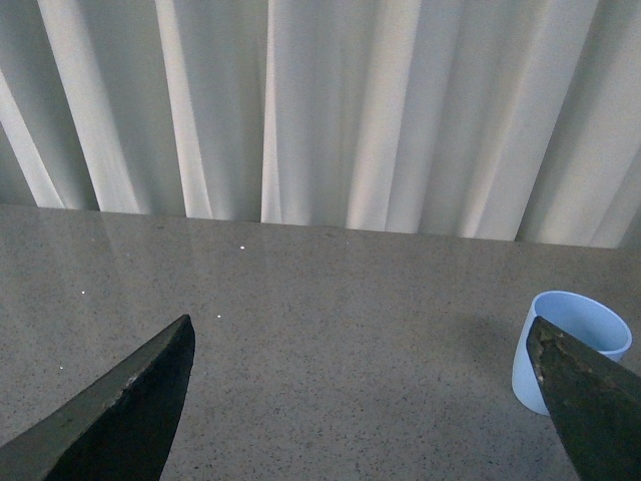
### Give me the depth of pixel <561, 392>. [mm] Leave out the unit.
86

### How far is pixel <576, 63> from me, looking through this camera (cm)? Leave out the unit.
50.3

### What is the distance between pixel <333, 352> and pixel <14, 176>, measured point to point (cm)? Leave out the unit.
65.4

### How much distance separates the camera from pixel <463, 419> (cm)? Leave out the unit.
37.0

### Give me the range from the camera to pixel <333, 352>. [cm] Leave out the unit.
44.0

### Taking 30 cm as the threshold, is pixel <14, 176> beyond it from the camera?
yes

